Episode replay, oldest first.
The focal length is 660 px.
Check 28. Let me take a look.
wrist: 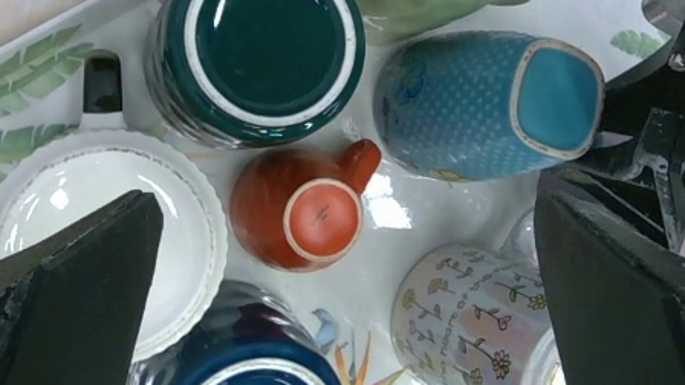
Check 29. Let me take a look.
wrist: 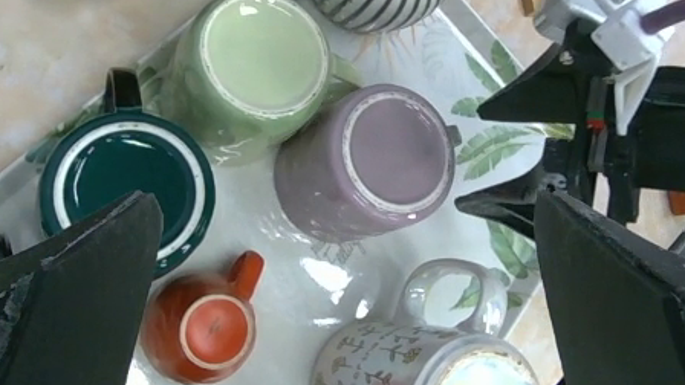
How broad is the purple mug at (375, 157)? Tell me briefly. Around 0.078 meters, I'd say.
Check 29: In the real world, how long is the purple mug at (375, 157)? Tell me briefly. It's about 0.115 meters long.
